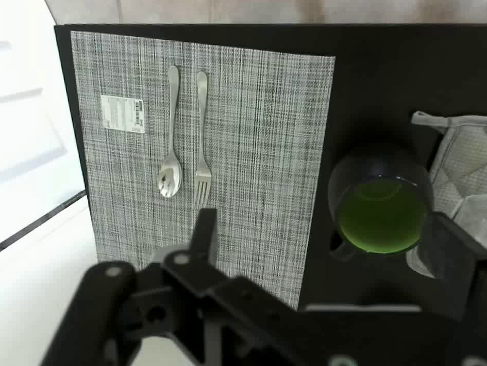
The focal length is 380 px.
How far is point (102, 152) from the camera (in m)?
0.542
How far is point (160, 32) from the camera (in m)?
0.453
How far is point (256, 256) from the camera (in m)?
0.546
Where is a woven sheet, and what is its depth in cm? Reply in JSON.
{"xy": [269, 86], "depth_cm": 44.5}
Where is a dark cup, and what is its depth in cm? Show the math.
Pixel: (401, 197)
Endpoints: (380, 144), (380, 253)
Size in pixels = 253 - 144 = 109 px
Physical size ~ 11.2 cm
Depth = focal length * physical size / size in pixels = 380 * 11.2 / 109 = 39.0 cm
